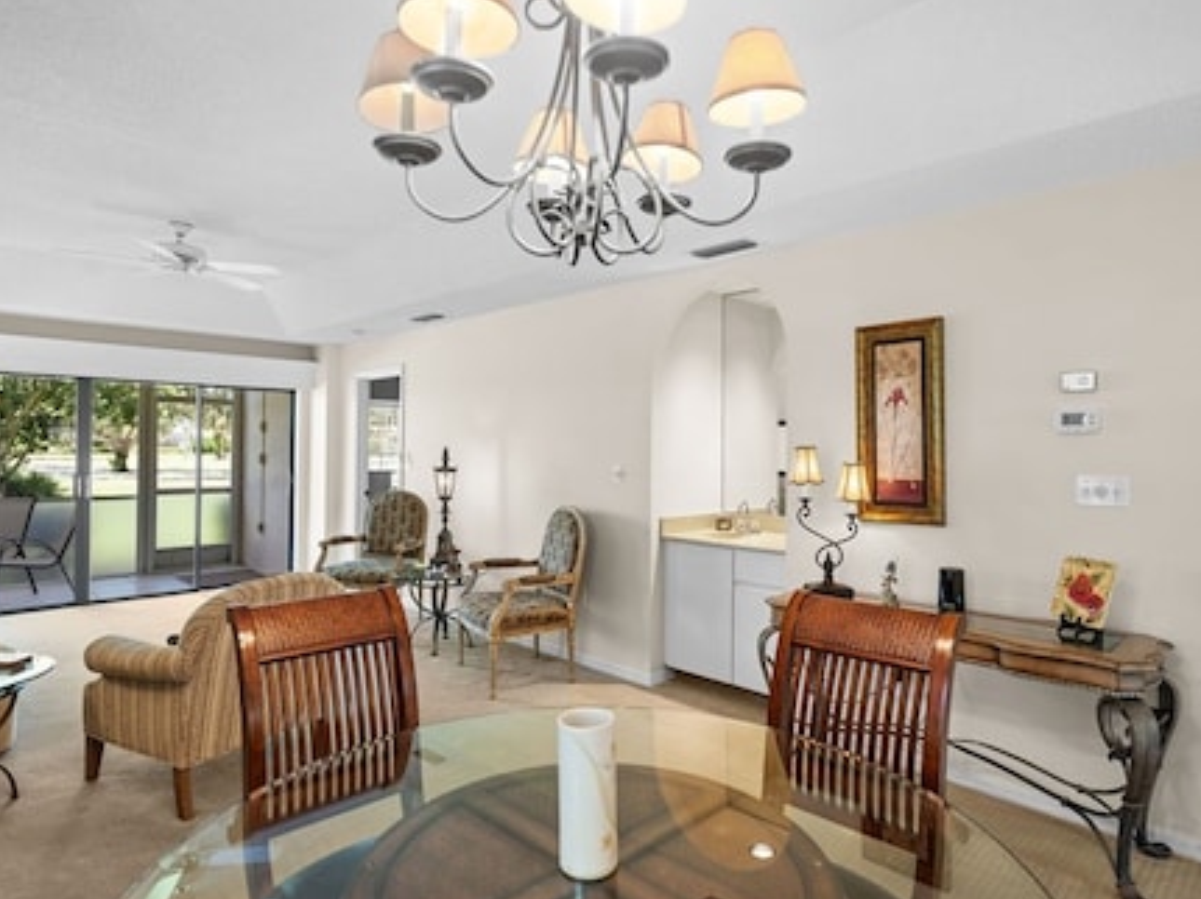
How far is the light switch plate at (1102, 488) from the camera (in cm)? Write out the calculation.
Opposite edges: (1074, 490), (1130, 490)
Real span ≈ 21.2 cm
Span in pixels = 1130 - 1074 = 56 px
Focal length ≈ 760 px
Depth = focal length × real span / span in pixels = 760 × 21.2 / 56 = 287.7 cm
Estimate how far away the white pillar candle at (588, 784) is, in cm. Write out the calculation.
Opposite edges: (588, 706), (588, 881)
Real span ≈ 29.8 cm
Span in pixels = 881 - 706 = 175 px
Depth = focal length × real span / span in pixels = 760 × 29.8 / 175 = 129.4 cm
